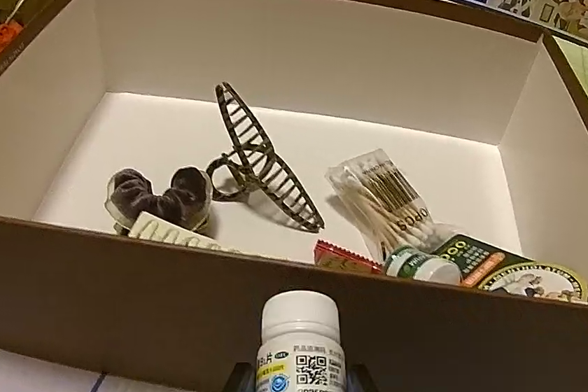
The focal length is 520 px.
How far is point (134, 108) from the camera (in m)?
0.40
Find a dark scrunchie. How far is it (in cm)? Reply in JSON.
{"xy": [163, 200], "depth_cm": 29.1}
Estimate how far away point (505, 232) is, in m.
0.36
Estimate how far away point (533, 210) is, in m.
0.34
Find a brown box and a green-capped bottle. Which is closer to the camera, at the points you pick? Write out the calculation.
Brown box: at (173, 309), depth ≈ 20.0 cm
Green-capped bottle: at (418, 263), depth ≈ 27.6 cm
Depths: 20.0 < 27.6
Closer: brown box
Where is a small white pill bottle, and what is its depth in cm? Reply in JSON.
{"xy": [299, 365], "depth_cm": 13.8}
